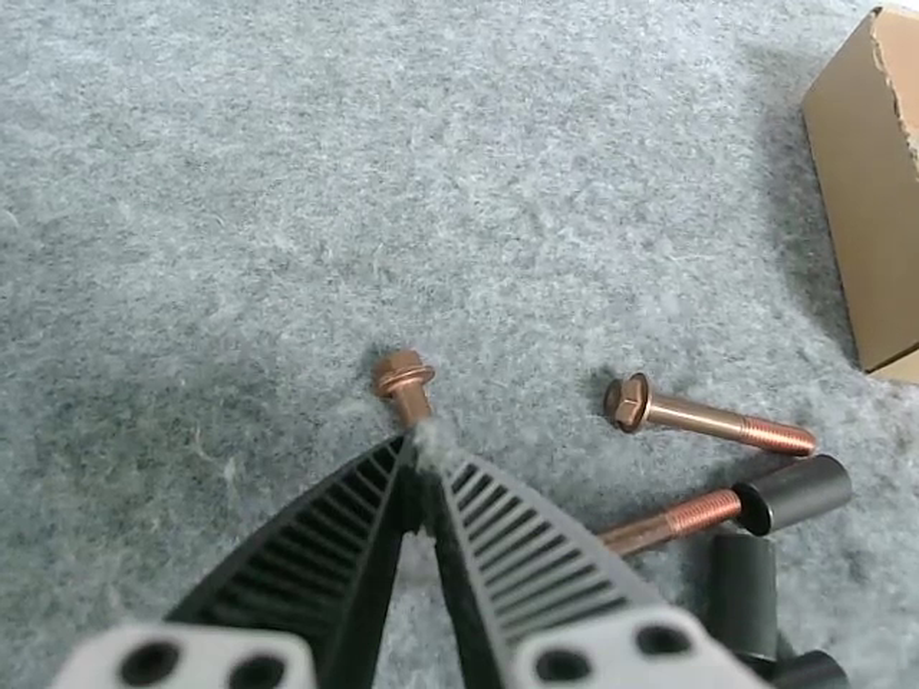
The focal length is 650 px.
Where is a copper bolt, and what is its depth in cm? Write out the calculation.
Position in the image: (404, 376)
Edge pixels: (383, 357), (431, 412)
Size in pixels = sqrt((431 - 383)^2 + (412 - 357)^2) = 73 px
True size: about 2.3 cm
Depth = focal length * true size / size in pixels = 650 * 2.3 / 73 = 20.5 cm
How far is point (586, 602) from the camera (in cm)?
8.3
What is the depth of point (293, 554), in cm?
9.4
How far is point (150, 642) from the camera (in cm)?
7.4
